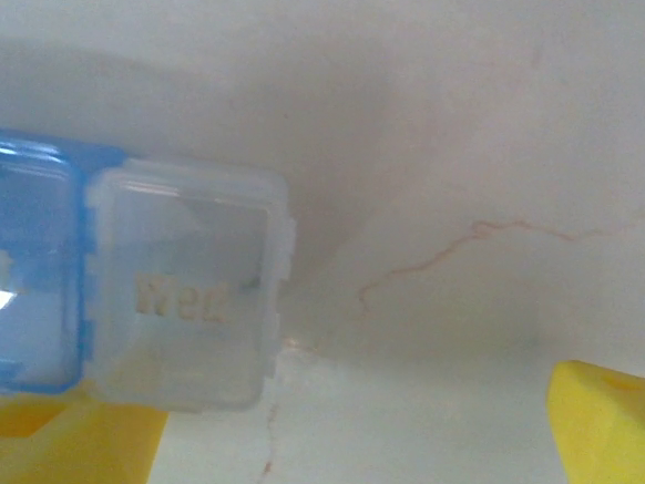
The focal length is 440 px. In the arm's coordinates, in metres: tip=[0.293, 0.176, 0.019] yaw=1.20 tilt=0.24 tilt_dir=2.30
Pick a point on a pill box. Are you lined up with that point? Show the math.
Pill box: at (44, 275)
Spot straight below the gripper: (356, 369)
Error right in the image ≈ -0.052 m
Error up in the image ≈ 0.031 m
Image right, in the arm's axes = (cos(yaw), sin(yaw)) = (cos(1.20), sin(1.20)) = (0.362, 0.932)
Image up, in the arm's axes = (-sin(yaw), cos(yaw)) = (-0.932, 0.362)
Move = error right × image right + error up × image up = -0.052 × (0.362, 0.932) + 0.031 × (-0.932, 0.362) = (-0.048, -0.037) m
Goal = tip + move = (0.293, 0.176) + (-0.048, -0.037) = (0.245, 0.139) m
Length of the move = √((-0.048)² + (-0.037)²) = 0.061 m
Lined up (within 0.02 m)? 0.061 ≥ 0.02, so no
